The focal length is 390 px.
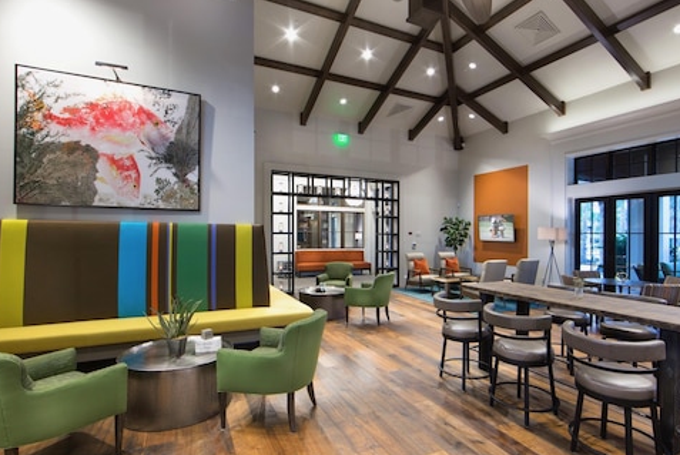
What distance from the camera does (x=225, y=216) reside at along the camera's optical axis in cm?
486

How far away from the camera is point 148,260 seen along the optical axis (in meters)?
4.26

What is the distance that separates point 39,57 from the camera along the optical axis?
4.14 meters

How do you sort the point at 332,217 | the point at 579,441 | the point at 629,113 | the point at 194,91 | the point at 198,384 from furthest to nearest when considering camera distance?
the point at 332,217, the point at 629,113, the point at 194,91, the point at 198,384, the point at 579,441

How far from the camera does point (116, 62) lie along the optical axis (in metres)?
4.41

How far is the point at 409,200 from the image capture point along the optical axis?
410 inches

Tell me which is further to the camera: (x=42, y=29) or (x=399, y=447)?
(x=42, y=29)

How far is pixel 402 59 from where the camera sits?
8.09 meters

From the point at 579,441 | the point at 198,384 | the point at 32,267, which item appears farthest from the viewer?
the point at 32,267

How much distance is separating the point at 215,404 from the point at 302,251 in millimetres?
7304

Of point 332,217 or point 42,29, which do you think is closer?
point 42,29

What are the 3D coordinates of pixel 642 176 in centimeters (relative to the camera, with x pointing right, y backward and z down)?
(538, -647, -91)

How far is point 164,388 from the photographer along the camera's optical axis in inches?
111

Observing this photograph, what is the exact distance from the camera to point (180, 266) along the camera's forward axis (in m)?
4.36

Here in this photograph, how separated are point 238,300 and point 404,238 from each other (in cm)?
648

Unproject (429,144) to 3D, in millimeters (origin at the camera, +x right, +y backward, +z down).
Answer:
(2550, -10625, -2310)

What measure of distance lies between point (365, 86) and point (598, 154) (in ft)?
16.6

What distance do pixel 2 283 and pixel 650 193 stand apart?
8931mm

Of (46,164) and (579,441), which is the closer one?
(579,441)

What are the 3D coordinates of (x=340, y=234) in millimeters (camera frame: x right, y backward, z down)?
(48, -11026, 205)

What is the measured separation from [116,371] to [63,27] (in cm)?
371

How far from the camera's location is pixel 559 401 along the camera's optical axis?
308 centimetres

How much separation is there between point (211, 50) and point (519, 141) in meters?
7.17
